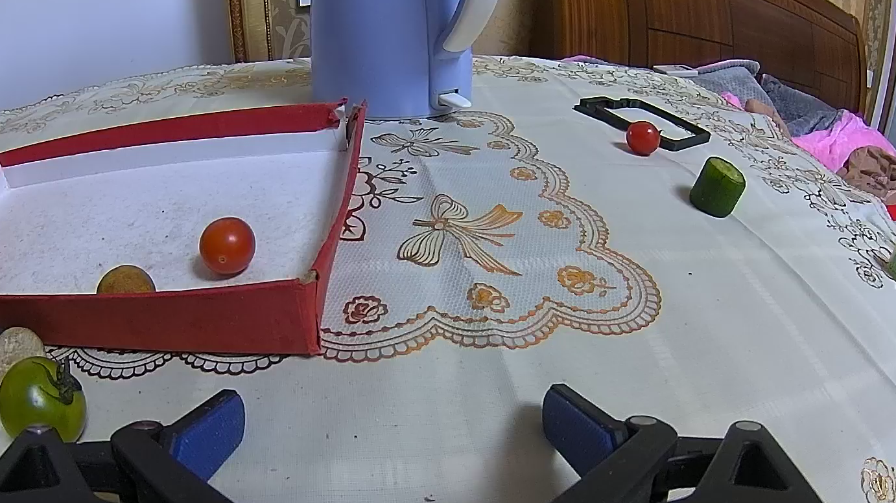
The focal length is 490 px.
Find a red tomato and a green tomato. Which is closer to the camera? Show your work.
Red tomato: at (229, 241), depth: about 20.6 cm
Green tomato: at (37, 390), depth: about 12.6 cm
Compare the depths: 12.6 < 20.6
Answer: green tomato
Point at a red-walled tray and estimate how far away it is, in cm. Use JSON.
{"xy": [271, 158], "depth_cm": 31.3}
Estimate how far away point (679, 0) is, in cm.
90.7
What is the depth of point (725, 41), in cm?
98.4
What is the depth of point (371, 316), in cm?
19.6
